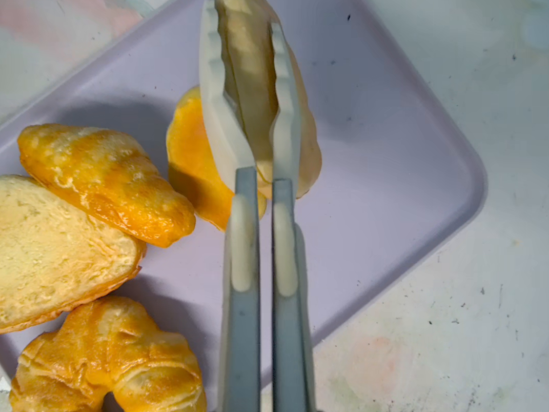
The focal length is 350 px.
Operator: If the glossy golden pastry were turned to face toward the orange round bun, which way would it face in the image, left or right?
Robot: right
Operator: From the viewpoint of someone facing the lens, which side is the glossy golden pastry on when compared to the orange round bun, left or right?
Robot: right
